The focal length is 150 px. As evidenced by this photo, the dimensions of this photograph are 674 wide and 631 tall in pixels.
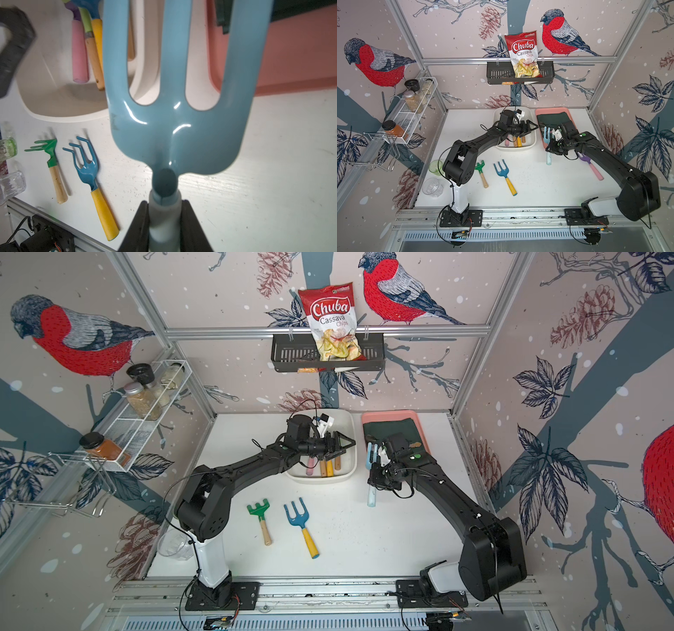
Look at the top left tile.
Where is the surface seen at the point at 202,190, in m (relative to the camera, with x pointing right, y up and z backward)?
(0.052, -0.092, -0.227)

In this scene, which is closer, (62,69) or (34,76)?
(34,76)

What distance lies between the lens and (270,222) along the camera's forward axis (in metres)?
0.196

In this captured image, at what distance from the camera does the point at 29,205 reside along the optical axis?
48.4 cm

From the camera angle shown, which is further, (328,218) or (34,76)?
(34,76)

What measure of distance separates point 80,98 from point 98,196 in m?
0.199

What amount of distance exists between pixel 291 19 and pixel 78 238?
585mm

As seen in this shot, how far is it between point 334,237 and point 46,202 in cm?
62.7

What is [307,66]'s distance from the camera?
15.7 centimetres

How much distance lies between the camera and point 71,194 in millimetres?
370

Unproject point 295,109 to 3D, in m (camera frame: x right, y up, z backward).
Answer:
(0.142, 0.017, -0.169)

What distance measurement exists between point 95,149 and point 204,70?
0.259 m

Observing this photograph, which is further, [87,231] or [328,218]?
[87,231]

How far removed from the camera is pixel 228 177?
0.684 ft

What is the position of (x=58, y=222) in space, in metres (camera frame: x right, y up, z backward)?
(-0.325, -0.264, -0.418)

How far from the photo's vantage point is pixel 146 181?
0.875 ft

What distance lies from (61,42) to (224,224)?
43.9 cm

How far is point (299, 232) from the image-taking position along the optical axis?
185mm

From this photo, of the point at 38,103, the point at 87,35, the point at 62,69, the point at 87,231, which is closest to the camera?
the point at 87,35

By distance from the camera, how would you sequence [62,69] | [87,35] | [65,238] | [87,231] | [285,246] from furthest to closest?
[65,238] > [87,231] > [62,69] > [87,35] > [285,246]

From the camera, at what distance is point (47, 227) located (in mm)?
420

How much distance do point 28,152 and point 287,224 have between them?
63.1 centimetres

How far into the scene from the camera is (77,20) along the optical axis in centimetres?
25.7
